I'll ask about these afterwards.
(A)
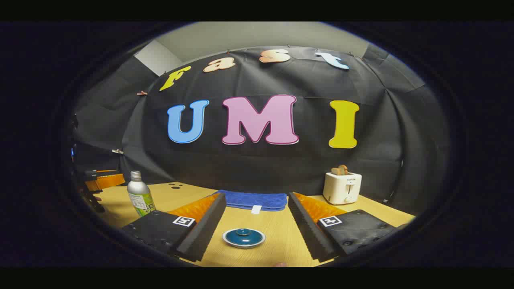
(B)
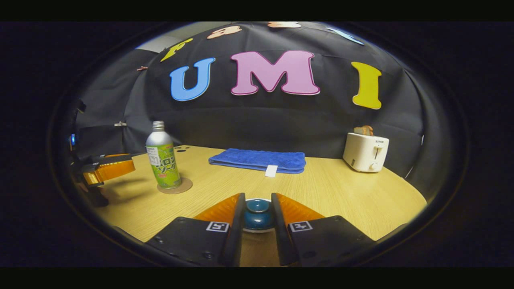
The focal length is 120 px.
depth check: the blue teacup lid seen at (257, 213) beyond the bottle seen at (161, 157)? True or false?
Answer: False.
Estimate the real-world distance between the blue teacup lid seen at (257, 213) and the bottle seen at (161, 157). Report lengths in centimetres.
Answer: About 22.1 centimetres.
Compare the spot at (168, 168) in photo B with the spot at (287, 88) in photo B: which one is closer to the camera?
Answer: The spot at (168, 168) in photo B.
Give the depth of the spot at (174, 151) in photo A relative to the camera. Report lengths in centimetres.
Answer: About 66.6 centimetres.
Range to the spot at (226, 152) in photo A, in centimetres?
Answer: About 59.4 centimetres.
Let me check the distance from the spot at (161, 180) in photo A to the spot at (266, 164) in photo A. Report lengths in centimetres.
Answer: About 80.3 centimetres.
